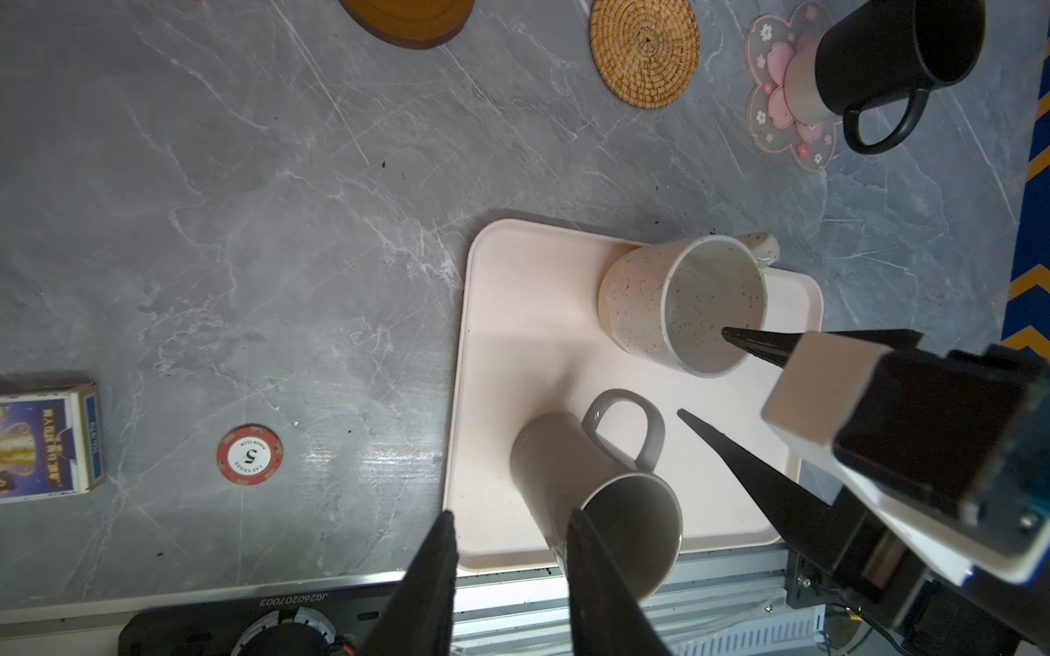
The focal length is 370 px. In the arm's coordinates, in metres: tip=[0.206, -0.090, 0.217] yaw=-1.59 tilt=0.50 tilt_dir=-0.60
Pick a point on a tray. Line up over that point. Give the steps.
Tray: pixel (541, 358)
Going straight down, the gripper lands at: (433, 375)
Error right in the picture ~ 0.091 m
Error up in the picture ~ 0.009 m
Picture right, in the arm's axes = (cos(yaw), sin(yaw)) = (cos(-1.59), sin(-1.59)) = (-0.019, -1.000)
Picture up, in the arm's axes = (-sin(yaw), cos(yaw)) = (1.000, -0.019)
Move = error right * picture right + error up * picture up = 0.091 * (-0.019, -1.000) + 0.009 * (1.000, -0.019) = (0.007, -0.091) m
Goal = tip + move = (0.206, -0.090) + (0.007, -0.091) = (0.213, -0.181) m
Distance to move = sqrt(0.007**2 + (-0.091)**2) = 0.091 m
Lined up before moving (within 0.02 m)? 0.091 >= 0.02, so no
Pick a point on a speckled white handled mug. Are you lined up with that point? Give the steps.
Speckled white handled mug: pixel (712, 299)
Going straight down, the gripper lands at: (433, 375)
Error right in the picture ~ 0.213 m
Error up in the picture ~ 0.056 m
Picture right, in the arm's axes = (cos(yaw), sin(yaw)) = (cos(-1.59), sin(-1.59)) = (-0.019, -1.000)
Picture up, in the arm's axes = (-sin(yaw), cos(yaw)) = (1.000, -0.019)
Move = error right * picture right + error up * picture up = 0.213 * (-0.019, -1.000) + 0.056 * (1.000, -0.019) = (0.052, -0.214) m
Goal = tip + move = (0.206, -0.090) + (0.052, -0.214) = (0.258, -0.304) m
Distance to move = sqrt(0.052**2 + (-0.214)**2) = 0.220 m
Lined up (within 0.02 m)? 0.220 >= 0.02, so no
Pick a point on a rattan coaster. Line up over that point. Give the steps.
Rattan coaster: pixel (643, 33)
Going straight down, the gripper lands at: (433, 375)
Error right in the picture ~ 0.181 m
Error up in the picture ~ 0.272 m
Picture right, in the arm's axes = (cos(yaw), sin(yaw)) = (cos(-1.59), sin(-1.59)) = (-0.019, -1.000)
Picture up, in the arm's axes = (-sin(yaw), cos(yaw)) = (1.000, -0.019)
Move = error right * picture right + error up * picture up = 0.181 * (-0.019, -1.000) + 0.272 * (1.000, -0.019) = (0.269, -0.186) m
Goal = tip + move = (0.206, -0.090) + (0.269, -0.186) = (0.475, -0.276) m
Distance to move = sqrt(0.269**2 + (-0.186)**2) = 0.327 m
Lined up before moving (within 0.02 m)? 0.327 >= 0.02, so no
